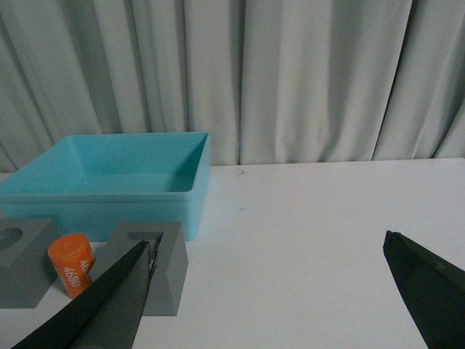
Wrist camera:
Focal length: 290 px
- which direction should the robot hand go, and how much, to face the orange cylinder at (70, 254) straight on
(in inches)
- 8.3 inches left and 7.5 inches down should do it.
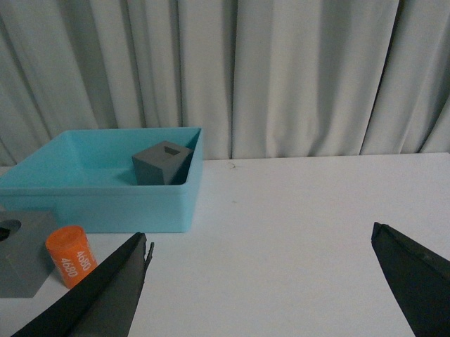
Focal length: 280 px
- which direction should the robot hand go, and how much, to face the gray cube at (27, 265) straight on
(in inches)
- 10.8 inches left and 8.9 inches down should do it.
